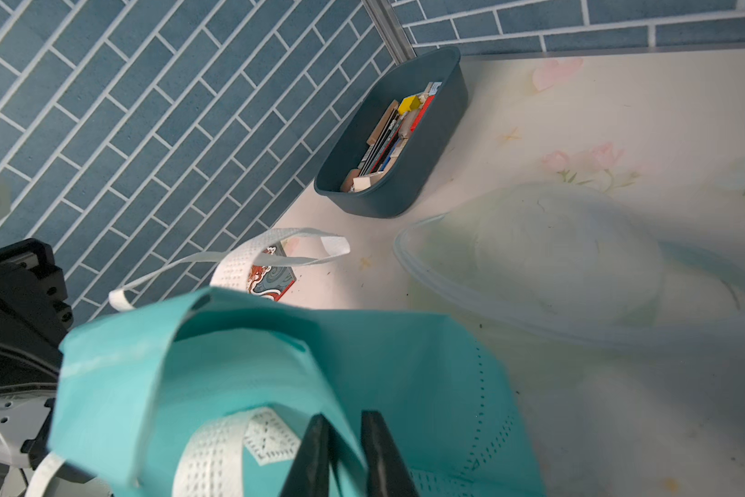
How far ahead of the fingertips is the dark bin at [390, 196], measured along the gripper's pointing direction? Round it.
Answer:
Approximately 31cm.
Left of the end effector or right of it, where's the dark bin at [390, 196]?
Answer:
Right.
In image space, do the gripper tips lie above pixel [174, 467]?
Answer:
Yes.
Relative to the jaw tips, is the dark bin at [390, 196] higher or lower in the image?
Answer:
Higher.
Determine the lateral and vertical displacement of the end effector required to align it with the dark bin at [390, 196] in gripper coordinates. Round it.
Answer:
Right: 6cm, then down: 3cm.
